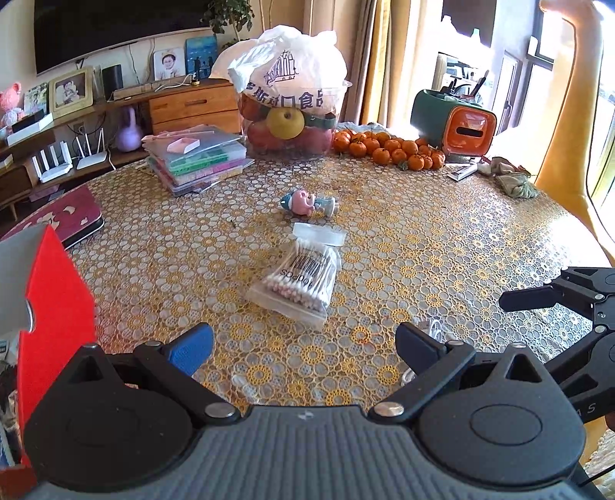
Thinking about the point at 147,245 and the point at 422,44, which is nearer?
the point at 147,245

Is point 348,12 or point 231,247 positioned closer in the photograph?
point 231,247

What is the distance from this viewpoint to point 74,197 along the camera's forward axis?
371mm

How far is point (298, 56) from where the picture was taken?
0.380 meters

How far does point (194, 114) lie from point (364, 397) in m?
1.561

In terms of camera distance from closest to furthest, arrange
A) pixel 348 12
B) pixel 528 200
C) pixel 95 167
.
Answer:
pixel 528 200, pixel 348 12, pixel 95 167

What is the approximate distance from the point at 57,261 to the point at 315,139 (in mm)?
459

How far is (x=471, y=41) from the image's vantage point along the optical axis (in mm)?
1316

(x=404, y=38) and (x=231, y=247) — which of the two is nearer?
(x=231, y=247)

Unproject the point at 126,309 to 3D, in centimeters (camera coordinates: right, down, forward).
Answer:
(-18.4, 5.5, 25.3)

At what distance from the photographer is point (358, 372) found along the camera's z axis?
0.736 ft

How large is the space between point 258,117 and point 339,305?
15.12 inches

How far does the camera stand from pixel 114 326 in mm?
235

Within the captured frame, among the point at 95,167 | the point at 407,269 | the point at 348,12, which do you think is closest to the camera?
the point at 407,269

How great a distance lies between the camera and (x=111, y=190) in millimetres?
428

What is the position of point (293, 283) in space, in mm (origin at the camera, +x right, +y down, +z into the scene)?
(-11, 26, 270)

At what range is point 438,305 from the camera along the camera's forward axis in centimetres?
28.0

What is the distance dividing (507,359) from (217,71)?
1.860ft

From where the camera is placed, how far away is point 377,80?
4.348 ft

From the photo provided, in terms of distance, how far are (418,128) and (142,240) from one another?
64.9cm

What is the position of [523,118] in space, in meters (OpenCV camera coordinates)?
(2.156, -1.361, 1.983)

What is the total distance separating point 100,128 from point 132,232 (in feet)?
5.198

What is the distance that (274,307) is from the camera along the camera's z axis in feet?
0.852
